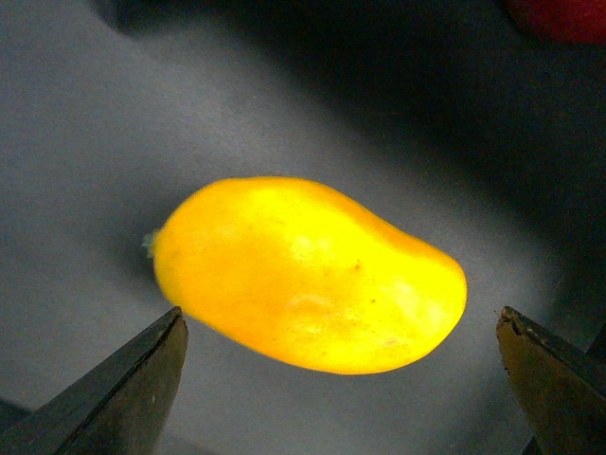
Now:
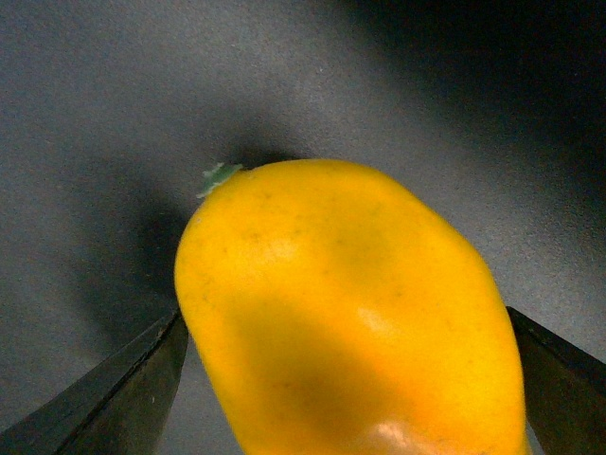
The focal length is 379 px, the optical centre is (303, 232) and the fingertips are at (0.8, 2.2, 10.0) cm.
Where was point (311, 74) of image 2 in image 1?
[249, 100]
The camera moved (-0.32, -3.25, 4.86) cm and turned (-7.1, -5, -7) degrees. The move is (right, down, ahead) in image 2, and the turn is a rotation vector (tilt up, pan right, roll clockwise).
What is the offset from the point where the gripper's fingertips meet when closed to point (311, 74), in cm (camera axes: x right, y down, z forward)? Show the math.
Match in image 1: (249, 100)
Lens distortion: small
Corrected for the turn = (249, 100) rotated by (7.1, 5, 7) degrees = (301, 42)
Shift in y = 42 - 74 = -32 px
Pixels from centre = 42 - 232 = -190 px
Depth = (focal length × move down - pixels from centre × move ahead) / shift = (379 × (-3.25) - (-190) × 4.86) / (-32) = (-1231.75 - (-923.4)) / (-32) = -308.35 / (-32) = 9.6 cm
Right of the camera = (x - centre x) × depth / focal length = (311 - 303) × 9.6 / 379 = 0.2 cm
Down from the camera = (y - centre y) × depth / focal length = (74 - 232) × 9.6 / 379 = -4.0 cm
Offset = (right, down, depth) - fingertips = (0.2, -4.0, 9.6) - (0.8, 2.2, 10.0) = (-0.6, -6.2, -0.4) cm
If I closed now, would that point be between the fingertips? no
